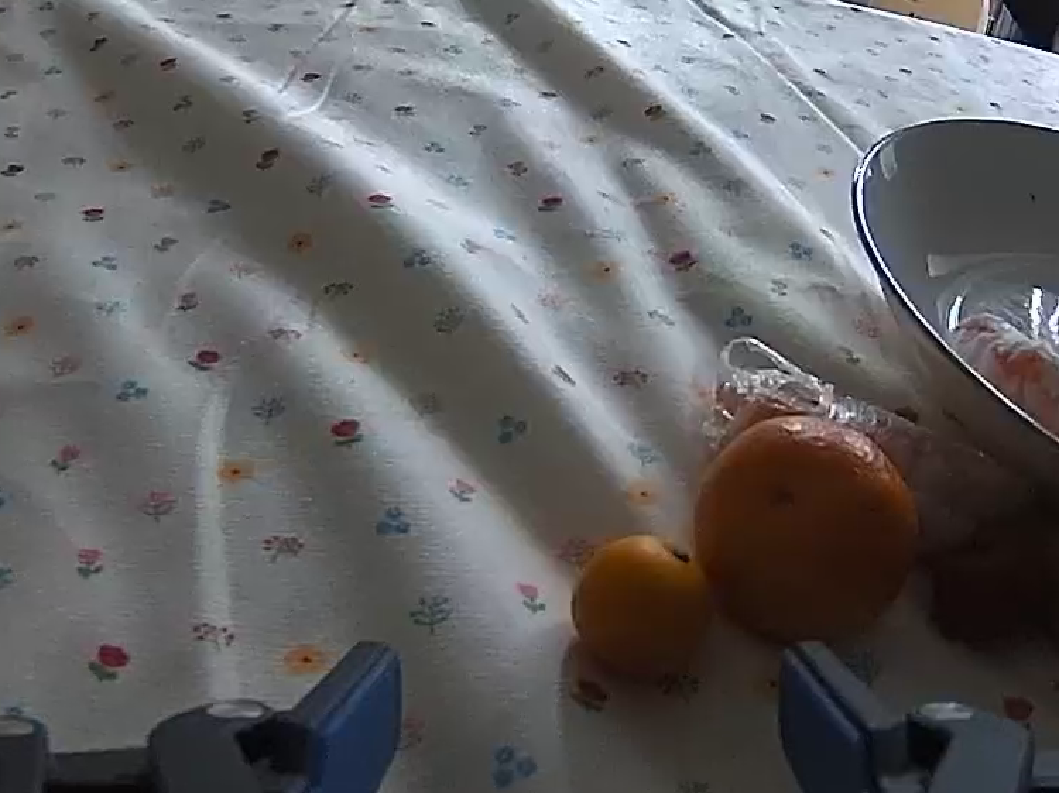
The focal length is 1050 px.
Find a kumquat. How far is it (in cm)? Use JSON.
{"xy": [641, 606], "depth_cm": 17.6}
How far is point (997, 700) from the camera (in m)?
0.187
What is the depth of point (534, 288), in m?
0.270
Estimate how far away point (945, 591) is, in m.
0.199
